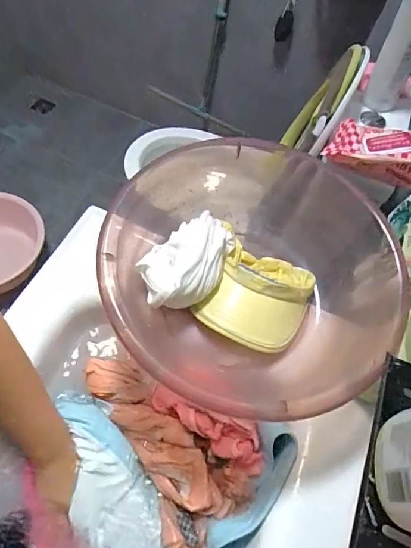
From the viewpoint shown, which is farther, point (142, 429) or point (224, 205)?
point (224, 205)

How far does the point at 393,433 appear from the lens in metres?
0.32

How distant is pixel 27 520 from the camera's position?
1.473 ft

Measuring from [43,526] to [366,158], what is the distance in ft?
2.43

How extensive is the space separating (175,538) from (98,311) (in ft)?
0.92

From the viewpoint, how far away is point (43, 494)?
456 mm

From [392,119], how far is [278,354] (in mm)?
678

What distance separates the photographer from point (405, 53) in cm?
76.7

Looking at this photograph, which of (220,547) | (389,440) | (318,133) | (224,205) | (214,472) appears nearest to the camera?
(389,440)

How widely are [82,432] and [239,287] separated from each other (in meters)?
0.26

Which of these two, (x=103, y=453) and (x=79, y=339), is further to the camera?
(x=79, y=339)

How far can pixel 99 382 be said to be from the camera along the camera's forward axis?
518 millimetres

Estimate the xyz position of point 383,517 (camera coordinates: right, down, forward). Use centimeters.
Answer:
(13.4, 18.5, 31.7)

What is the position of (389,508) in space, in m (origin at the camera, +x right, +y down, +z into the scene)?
(0.130, 0.167, 0.298)

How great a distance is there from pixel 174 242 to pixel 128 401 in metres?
0.21

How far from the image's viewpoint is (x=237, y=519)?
46.4 cm

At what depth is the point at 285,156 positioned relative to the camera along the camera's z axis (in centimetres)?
53.9

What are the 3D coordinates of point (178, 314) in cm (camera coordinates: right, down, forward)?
(-3.6, 5.2, 52.2)

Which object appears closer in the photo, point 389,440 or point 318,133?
point 389,440

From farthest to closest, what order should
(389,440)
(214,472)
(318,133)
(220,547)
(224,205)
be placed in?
1. (318,133)
2. (224,205)
3. (214,472)
4. (220,547)
5. (389,440)

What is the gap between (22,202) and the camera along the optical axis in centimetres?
134.4

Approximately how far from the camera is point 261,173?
0.56 meters

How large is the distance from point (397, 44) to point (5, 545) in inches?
38.36
